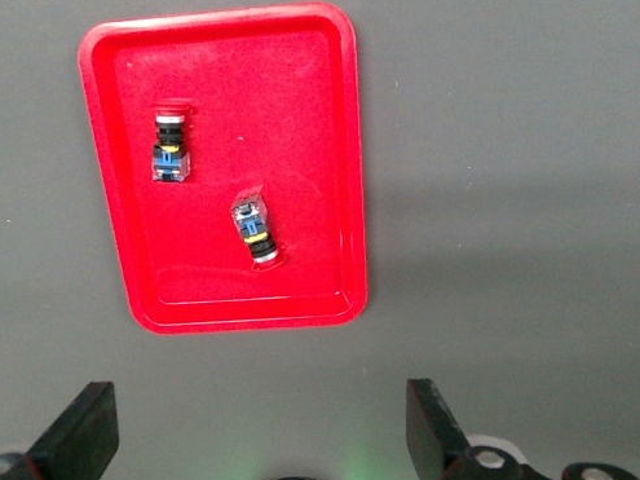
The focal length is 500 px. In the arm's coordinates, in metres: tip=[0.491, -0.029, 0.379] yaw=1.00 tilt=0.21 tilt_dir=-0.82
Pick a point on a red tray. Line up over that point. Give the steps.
Red tray: at (266, 75)
Where the gripper would land: (303, 178)
Error right in the picture ≈ -0.035 m
Error up in the picture ≈ 0.106 m
Picture right, in the arm's axes = (cos(yaw), sin(yaw)) = (cos(1.00), sin(1.00)) = (0.540, 0.841)
Picture up, in the arm's axes = (-sin(yaw), cos(yaw)) = (-0.841, 0.540)
Move = error right × picture right + error up × picture up = -0.035 × (0.540, 0.841) + 0.106 × (-0.841, 0.540) = (-0.108, 0.028) m
Goal = tip + move = (0.491, -0.029) + (-0.108, 0.028) = (0.383, -0.001) m
Distance to move = √((-0.108)² + 0.028²) = 0.112 m
Already lined up (within 0.02 m)? 0.112 ≥ 0.02, so no
